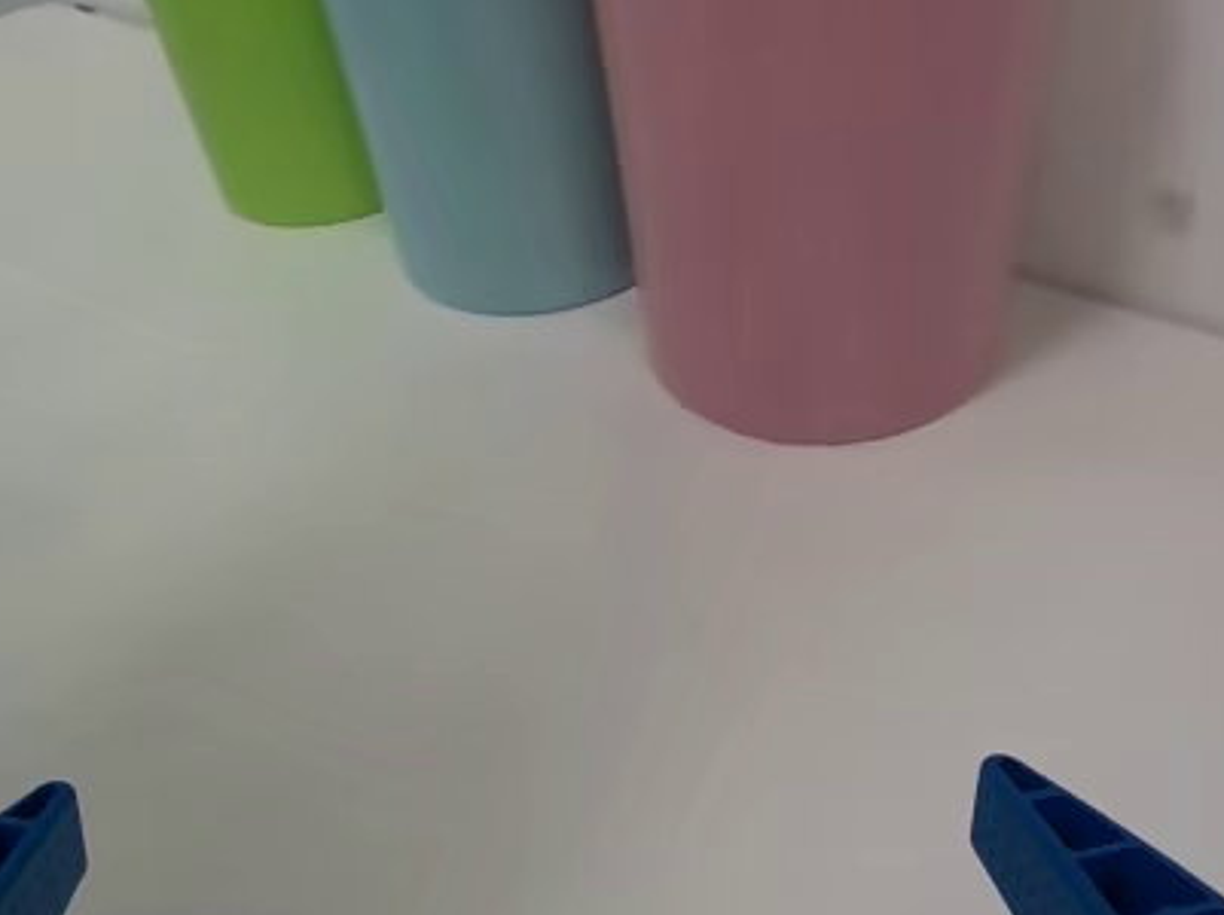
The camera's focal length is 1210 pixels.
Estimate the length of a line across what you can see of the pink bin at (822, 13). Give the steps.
Actual size ≈ 14.4 cm
Edges: (613, 104), (1043, 51)
Size in the image = √((1043 - 613)² + (104 - 51)²) = 433 px
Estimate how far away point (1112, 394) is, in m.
0.465
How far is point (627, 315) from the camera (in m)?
0.558
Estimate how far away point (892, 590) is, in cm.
41.1
